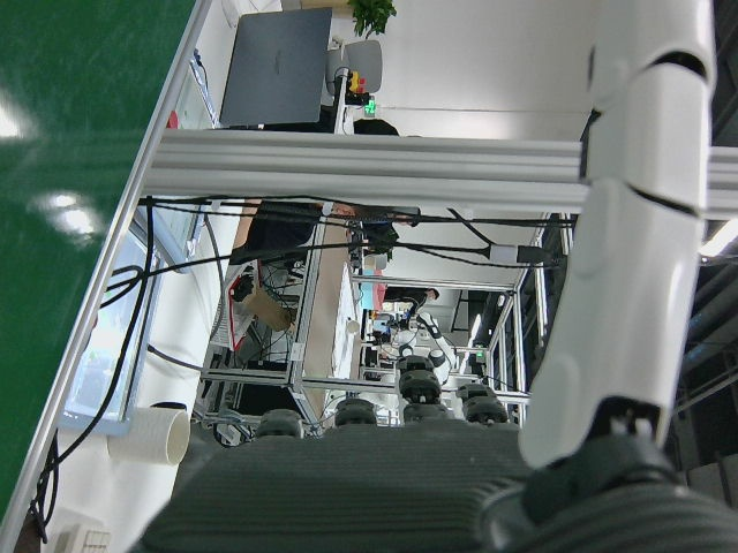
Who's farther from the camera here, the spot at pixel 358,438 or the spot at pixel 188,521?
The spot at pixel 358,438, by depth.
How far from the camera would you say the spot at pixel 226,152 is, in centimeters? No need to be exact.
I'd estimate 50 centimetres.
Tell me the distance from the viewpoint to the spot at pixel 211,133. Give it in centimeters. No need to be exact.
The camera is 51 centimetres from the spot at pixel 211,133.
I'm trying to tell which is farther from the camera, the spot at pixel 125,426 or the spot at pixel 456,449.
The spot at pixel 125,426.
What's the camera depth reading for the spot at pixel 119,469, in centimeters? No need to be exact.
84 centimetres or so.
